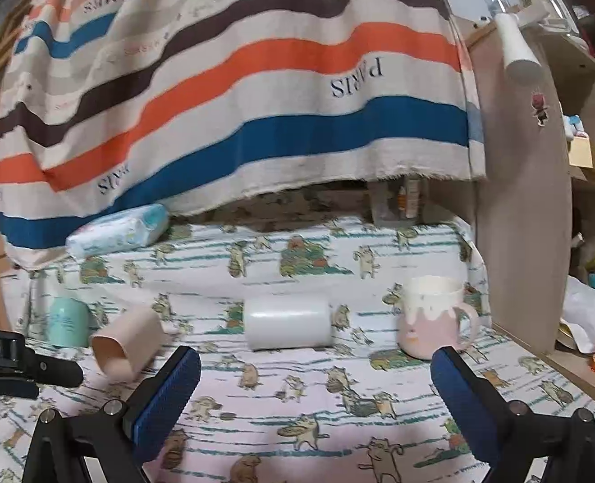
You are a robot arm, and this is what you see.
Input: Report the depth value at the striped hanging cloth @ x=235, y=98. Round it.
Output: About 15 inches
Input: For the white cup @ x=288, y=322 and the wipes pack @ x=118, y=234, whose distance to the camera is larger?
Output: The wipes pack
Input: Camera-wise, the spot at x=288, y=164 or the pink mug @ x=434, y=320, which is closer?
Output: The pink mug @ x=434, y=320
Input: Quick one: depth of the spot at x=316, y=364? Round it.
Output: About 12 inches
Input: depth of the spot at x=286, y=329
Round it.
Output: About 13 inches
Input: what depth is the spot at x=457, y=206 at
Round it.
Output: About 18 inches
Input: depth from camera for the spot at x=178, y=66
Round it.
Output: About 16 inches
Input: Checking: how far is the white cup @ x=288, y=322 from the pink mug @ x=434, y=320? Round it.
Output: About 7 inches
